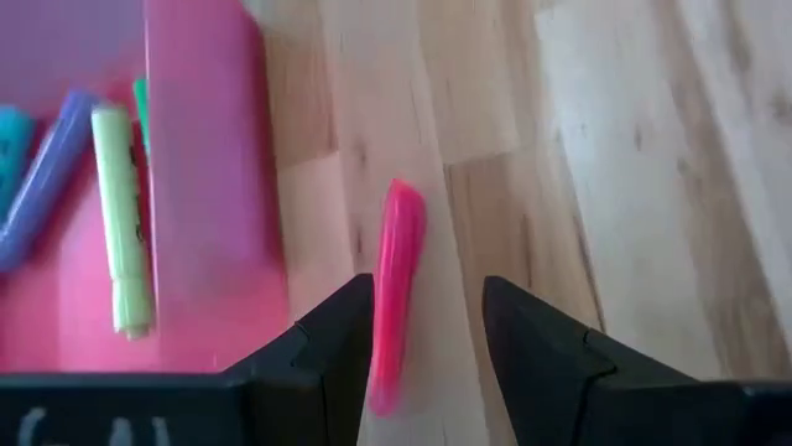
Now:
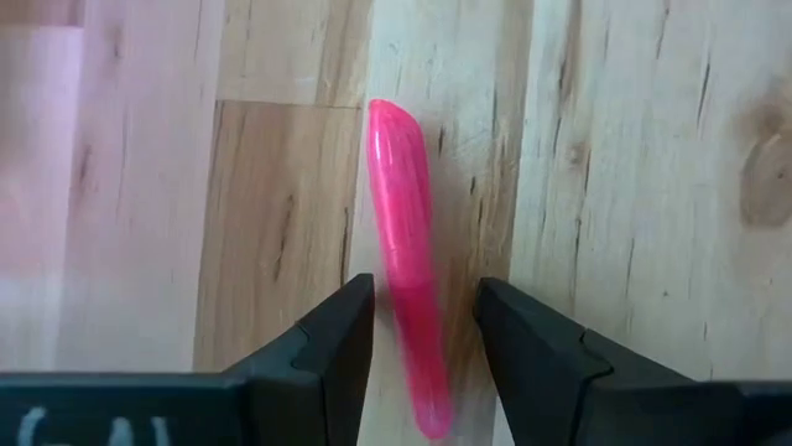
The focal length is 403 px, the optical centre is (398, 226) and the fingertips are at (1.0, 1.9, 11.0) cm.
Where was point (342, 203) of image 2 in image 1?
[569, 214]
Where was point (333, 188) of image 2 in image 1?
[557, 204]
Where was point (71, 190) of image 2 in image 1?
[353, 260]
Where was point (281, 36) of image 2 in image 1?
[480, 108]
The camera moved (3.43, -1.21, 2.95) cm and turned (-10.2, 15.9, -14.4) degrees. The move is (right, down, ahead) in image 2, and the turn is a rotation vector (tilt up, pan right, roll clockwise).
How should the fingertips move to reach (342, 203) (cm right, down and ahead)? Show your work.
Match in image 1: (569, 214)
Lens distortion: small
Without the rotation = (569, 214) rotated by (10.2, -15.9, 14.4) degrees = (457, 172)
Parallax in x = 457 - 342 = 115 px
Pixels from centre = 457 - 398 = 59 px
Depth = (focal length × move right - pixels from centre × move ahead) / parallax = (403 × 3.43 - 59 × 2.95) / 115 = (1382.29 - 174.05) / 115 = 1208.24 / 115 = 10.5 cm
Right of the camera = (x - centre x) × depth / focal length = (342 - 398) × 10.5 / 403 = -1.5 cm
Down from the camera = (y - centre y) × depth / focal length = (203 - 226) × 10.5 / 403 = -0.6 cm
Offset = (right, down, depth) - fingertips = (-1.5, -0.6, 10.5) - (1.0, 1.9, 11.0) = (-2.5, -2.5, -0.5) cm
Between the fingers? no
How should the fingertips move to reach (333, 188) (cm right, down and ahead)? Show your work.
Match in image 1: (557, 204)
Lens distortion: small
Without the rotation = (557, 204) rotated by (10.2, -15.9, 14.4) degrees = (449, 160)
Parallax in x = 449 - 333 = 116 px
Pixels from centre = 449 - 398 = 51 px
Depth = (focal length × move right - pixels from centre × move ahead) / parallax = (403 × 3.43 - 51 × 2.95) / 116 = (1382.29 - 150.45) / 116 = 1231.84 / 116 = 10.6 cm
Right of the camera = (x - centre x) × depth / focal length = (333 - 398) × 10.6 / 403 = -1.7 cm
Down from the camera = (y - centre y) × depth / focal length = (188 - 226) × 10.6 / 403 = -1.0 cm
Offset = (right, down, depth) - fingertips = (-1.7, -1.0, 10.6) - (1.0, 1.9, 11.0) = (-2.7, -2.9, -0.4) cm
Between the fingers? no
